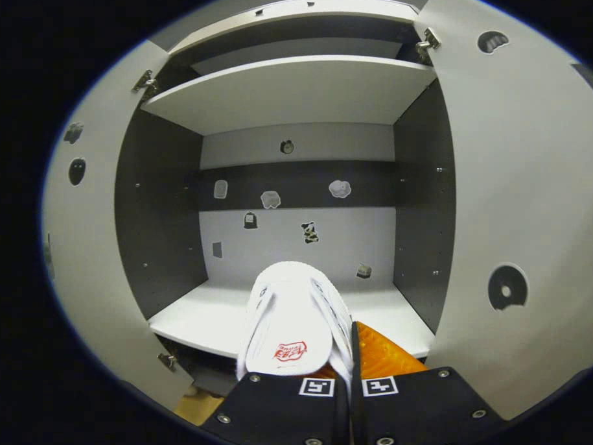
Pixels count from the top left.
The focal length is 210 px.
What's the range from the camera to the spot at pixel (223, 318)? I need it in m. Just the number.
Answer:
0.343
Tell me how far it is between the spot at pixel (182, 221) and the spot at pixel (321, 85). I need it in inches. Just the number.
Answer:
16.9
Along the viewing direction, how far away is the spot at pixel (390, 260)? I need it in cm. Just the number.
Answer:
46.1
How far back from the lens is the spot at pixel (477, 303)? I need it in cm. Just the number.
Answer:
11.7
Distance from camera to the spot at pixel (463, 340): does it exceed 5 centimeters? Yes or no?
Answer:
yes
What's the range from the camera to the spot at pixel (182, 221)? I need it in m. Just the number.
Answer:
0.442
